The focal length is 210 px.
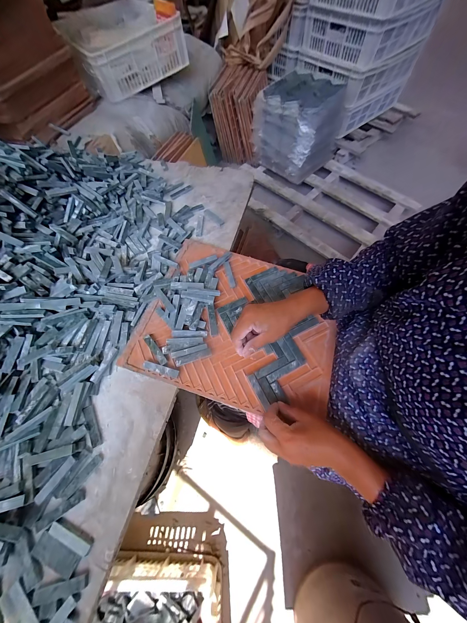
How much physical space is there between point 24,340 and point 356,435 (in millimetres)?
569

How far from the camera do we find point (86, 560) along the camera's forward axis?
0.271m

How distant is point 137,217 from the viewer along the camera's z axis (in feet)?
1.663

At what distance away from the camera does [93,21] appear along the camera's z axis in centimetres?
103.0

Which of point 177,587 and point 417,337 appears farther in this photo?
point 177,587

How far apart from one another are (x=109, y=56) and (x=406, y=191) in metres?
2.272

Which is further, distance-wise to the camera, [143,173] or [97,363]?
[143,173]

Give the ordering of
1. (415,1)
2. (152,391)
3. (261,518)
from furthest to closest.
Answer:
1. (415,1)
2. (261,518)
3. (152,391)

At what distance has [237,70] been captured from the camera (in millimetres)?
1286

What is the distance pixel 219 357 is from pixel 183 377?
0.229 ft

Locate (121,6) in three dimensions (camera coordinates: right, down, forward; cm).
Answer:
(-57.2, -155.7, 108.9)

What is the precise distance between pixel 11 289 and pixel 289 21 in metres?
1.751

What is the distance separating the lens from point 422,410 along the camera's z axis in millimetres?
226

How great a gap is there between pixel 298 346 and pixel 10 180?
0.651 meters

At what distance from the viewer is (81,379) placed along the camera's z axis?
35.8cm

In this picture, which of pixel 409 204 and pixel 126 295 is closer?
pixel 126 295

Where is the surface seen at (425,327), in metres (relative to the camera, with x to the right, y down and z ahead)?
(0.218, 0.019, 0.242)

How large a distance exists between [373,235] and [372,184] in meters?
0.360

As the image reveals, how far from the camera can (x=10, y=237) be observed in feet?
1.326

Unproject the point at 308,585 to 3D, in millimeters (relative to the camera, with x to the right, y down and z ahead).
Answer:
(177, 651, 507)

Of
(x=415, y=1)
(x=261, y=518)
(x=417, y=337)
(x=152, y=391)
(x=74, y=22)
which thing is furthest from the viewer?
(x=74, y=22)

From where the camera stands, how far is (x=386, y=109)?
1.290m

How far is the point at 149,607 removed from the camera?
513mm
